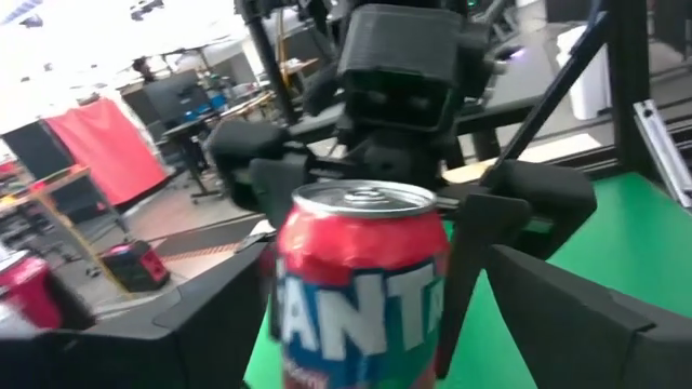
Camera-to-point at [147, 256] range (meters)?
=> About 2.720 m from the camera.
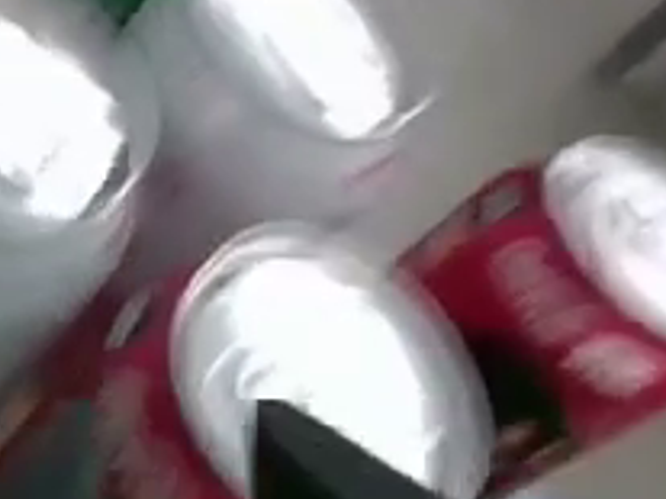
Camera-to-point at [654, 85] range (meters)?
=> About 3.071 m from the camera.
